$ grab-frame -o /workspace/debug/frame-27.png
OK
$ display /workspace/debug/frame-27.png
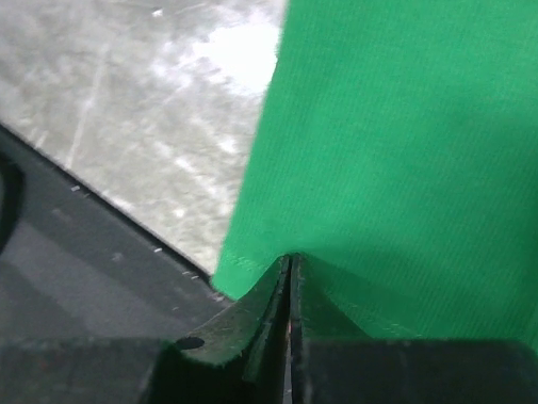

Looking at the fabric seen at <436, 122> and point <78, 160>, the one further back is point <78, 160>.
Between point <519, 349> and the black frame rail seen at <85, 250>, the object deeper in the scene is the black frame rail seen at <85, 250>.
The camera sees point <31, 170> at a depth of 0.20m.
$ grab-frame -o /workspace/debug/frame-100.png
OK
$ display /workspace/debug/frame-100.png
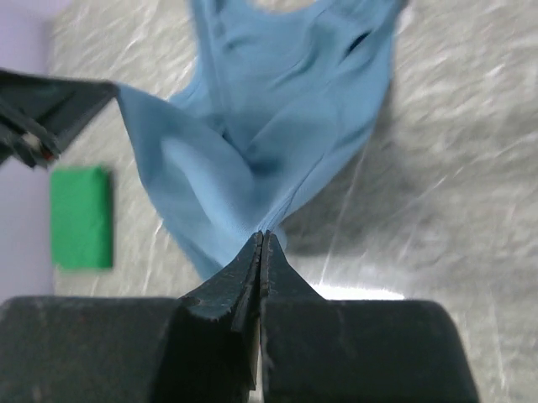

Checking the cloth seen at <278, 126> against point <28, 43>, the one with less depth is the cloth seen at <278, 126>.
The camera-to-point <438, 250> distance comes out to 0.31m.
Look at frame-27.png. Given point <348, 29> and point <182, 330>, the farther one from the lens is point <182, 330>.
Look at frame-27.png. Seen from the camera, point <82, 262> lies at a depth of 0.20m.
